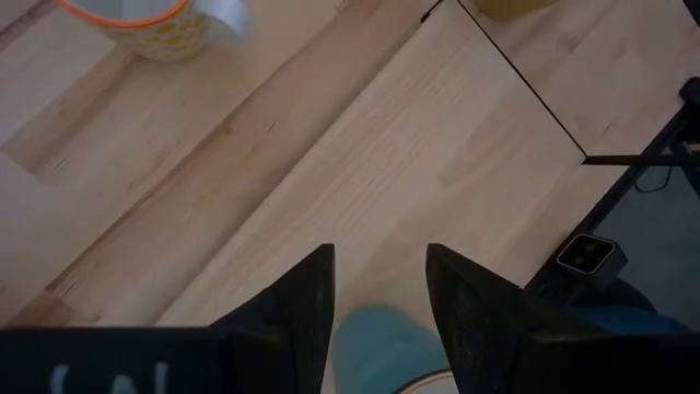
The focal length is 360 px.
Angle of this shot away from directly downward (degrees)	15 degrees
